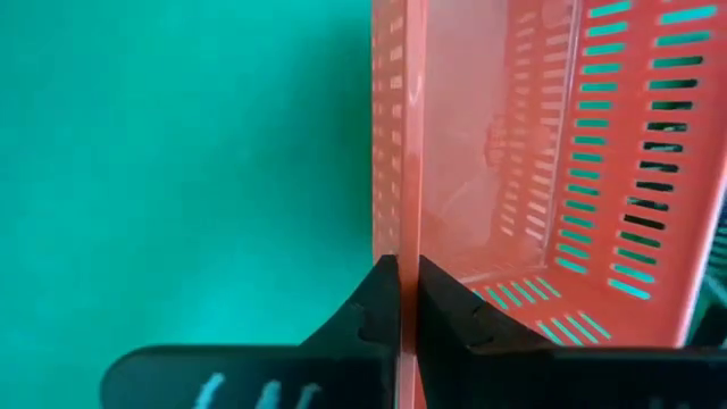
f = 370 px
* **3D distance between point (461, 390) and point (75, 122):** 154 millimetres
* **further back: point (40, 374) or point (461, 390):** point (40, 374)
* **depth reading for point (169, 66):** 139 millimetres
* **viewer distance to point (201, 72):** 143 millimetres
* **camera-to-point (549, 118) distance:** 176 millimetres
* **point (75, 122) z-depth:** 132 millimetres
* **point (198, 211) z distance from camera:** 151 millimetres
